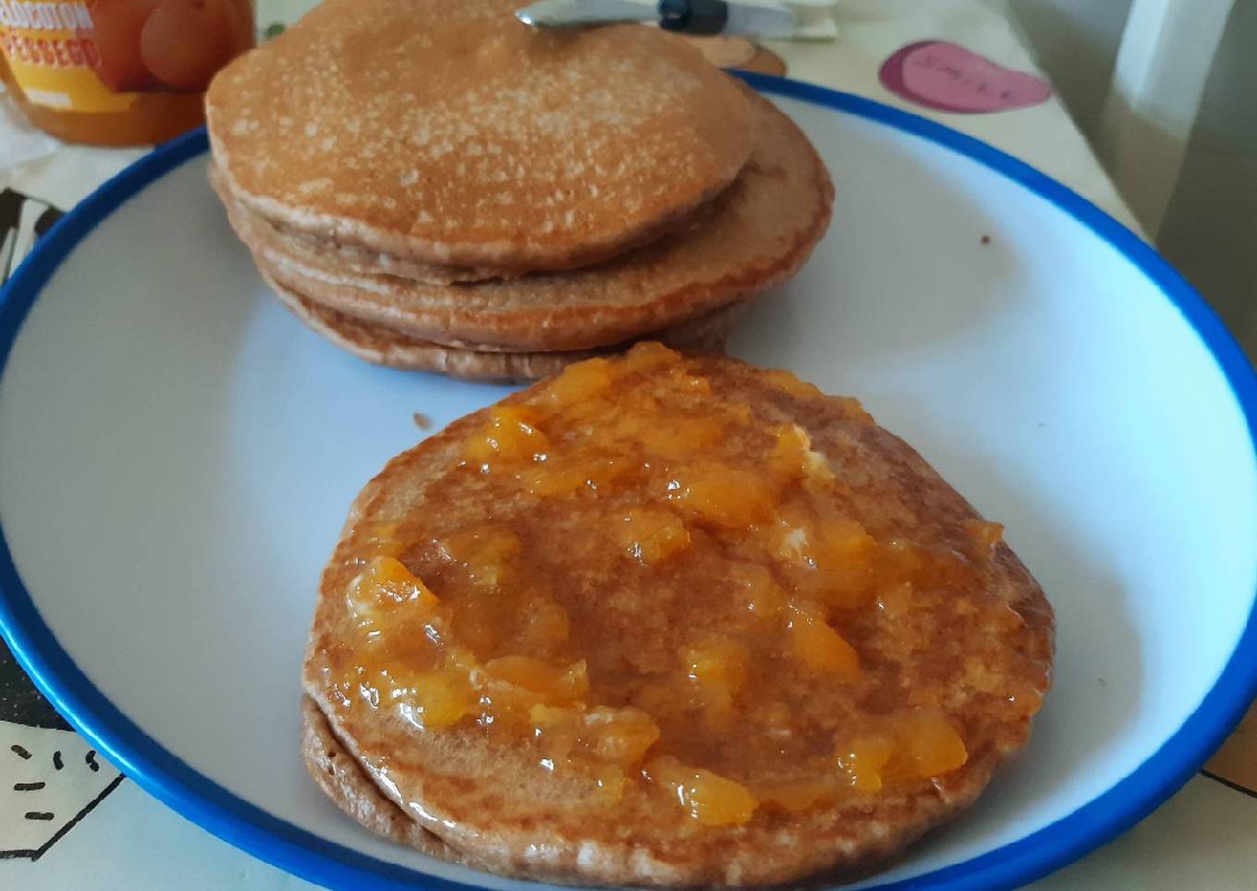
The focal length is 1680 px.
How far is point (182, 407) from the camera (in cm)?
35.6
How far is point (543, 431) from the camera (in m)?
0.334
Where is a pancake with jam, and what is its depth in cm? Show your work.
Pixel: (671, 635)
Endpoints: (314, 629), (1048, 635)
Size in pixels = √((1048 − 314)² + (635 − 629)²) = 734 px
True size ≈ 13.0 cm
Distance = focal length × true size ÷ size in pixels = 1680 × 13.0 ÷ 734 = 29.8 cm
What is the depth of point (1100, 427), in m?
0.356
